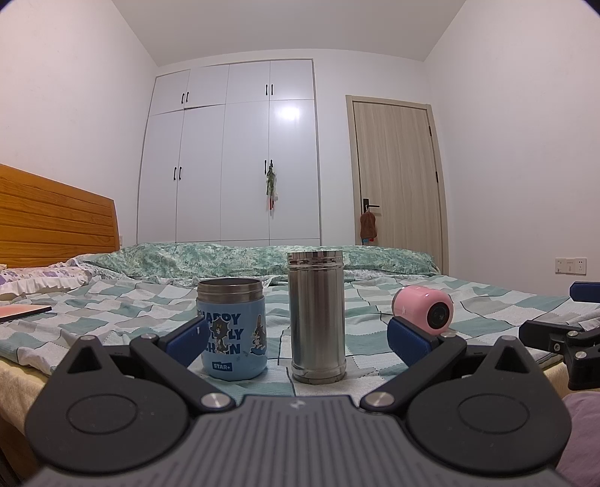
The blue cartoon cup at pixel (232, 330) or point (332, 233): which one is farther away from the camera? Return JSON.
{"result": "point (332, 233)"}
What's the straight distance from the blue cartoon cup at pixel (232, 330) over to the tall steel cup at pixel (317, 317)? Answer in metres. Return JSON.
{"result_m": 0.09}
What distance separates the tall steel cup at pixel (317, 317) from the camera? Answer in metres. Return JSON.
{"result_m": 0.29}
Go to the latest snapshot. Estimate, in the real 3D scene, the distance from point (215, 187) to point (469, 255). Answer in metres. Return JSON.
{"result_m": 2.24}
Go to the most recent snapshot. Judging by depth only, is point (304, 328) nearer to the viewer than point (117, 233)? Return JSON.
{"result": true}
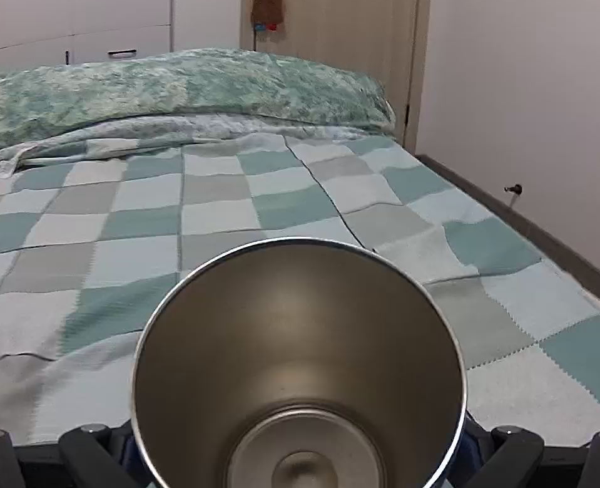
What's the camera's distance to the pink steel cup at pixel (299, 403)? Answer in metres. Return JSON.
{"result_m": 0.16}
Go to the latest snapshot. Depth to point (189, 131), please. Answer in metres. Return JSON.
{"result_m": 0.83}
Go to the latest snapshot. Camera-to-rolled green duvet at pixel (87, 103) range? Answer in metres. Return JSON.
{"result_m": 0.81}
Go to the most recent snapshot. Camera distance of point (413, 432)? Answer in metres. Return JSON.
{"result_m": 0.13}
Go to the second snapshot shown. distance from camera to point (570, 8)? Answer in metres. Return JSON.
{"result_m": 1.27}
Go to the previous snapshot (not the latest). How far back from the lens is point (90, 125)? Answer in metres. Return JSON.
{"result_m": 1.48}
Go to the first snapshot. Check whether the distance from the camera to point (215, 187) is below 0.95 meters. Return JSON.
{"result": false}
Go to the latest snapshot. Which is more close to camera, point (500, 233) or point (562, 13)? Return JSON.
{"result": "point (500, 233)"}
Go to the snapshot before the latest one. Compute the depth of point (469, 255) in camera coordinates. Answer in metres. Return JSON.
{"result_m": 2.06}
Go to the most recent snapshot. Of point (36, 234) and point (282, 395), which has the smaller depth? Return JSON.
{"result": "point (282, 395)"}
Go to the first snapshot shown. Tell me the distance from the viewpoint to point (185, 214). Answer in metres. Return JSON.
{"result_m": 2.31}
